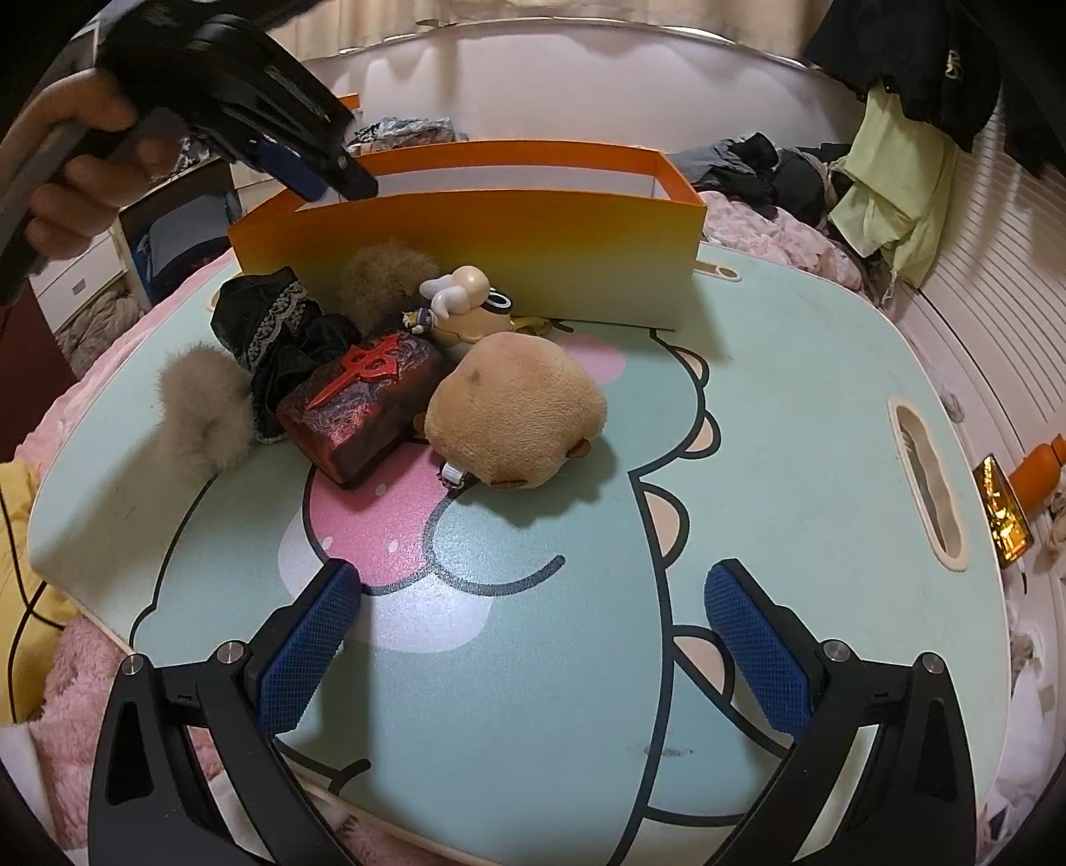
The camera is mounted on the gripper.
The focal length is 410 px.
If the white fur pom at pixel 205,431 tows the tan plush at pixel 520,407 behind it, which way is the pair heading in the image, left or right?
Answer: left
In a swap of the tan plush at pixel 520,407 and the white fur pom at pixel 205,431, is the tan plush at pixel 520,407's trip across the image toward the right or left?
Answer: left
